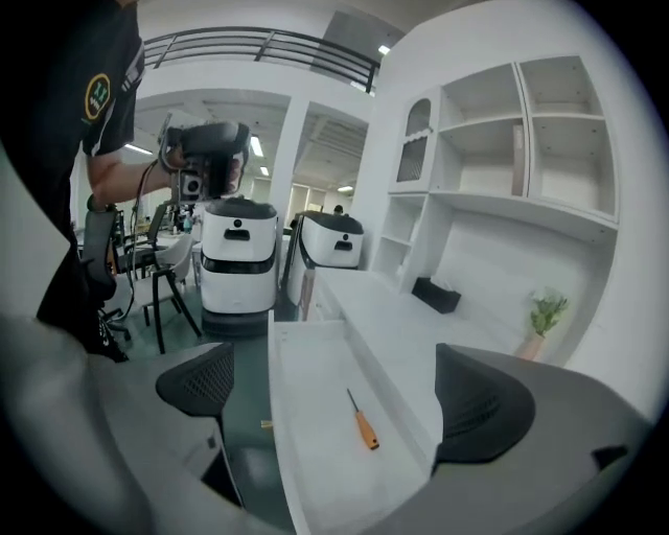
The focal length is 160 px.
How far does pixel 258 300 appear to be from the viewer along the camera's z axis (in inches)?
45.25

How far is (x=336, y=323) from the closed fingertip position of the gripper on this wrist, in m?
0.44

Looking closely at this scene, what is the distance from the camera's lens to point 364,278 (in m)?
0.85

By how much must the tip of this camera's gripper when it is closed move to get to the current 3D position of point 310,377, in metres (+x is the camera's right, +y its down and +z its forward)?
(-0.053, 0.252, 0.271)

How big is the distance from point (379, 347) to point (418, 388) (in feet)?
0.45

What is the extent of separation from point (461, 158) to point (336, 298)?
0.94 meters

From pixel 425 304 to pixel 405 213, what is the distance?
0.56 m

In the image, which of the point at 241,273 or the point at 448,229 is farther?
the point at 241,273

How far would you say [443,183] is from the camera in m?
0.60

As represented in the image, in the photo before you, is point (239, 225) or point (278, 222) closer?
point (239, 225)

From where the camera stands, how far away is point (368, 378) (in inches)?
15.86

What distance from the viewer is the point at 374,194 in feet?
4.58

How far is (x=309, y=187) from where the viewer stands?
3.60 meters

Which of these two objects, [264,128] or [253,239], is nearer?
[253,239]

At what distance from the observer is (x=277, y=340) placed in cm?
46.0

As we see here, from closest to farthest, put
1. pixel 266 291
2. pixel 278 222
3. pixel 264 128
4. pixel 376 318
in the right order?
pixel 376 318 → pixel 266 291 → pixel 278 222 → pixel 264 128

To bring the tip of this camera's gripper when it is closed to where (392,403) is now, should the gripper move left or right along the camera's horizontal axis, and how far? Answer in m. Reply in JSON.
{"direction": "right", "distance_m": 0.163}

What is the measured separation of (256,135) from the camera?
6.700 ft

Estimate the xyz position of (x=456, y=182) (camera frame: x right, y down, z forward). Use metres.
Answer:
(0.621, -0.425, 0.620)

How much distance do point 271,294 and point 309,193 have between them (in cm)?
317.4

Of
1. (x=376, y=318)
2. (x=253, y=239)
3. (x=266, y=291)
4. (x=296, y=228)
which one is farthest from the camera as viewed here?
(x=296, y=228)

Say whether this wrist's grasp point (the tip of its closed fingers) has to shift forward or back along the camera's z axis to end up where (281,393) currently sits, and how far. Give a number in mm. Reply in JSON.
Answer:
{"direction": "forward", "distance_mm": 208}

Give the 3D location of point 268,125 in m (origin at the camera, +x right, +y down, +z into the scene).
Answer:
(-1.081, -2.351, 2.005)

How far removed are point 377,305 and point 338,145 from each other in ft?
9.71

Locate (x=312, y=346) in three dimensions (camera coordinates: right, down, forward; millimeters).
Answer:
(-69, 266, 489)

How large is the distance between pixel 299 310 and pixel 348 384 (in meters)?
0.81

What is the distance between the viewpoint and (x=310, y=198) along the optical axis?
3720 mm
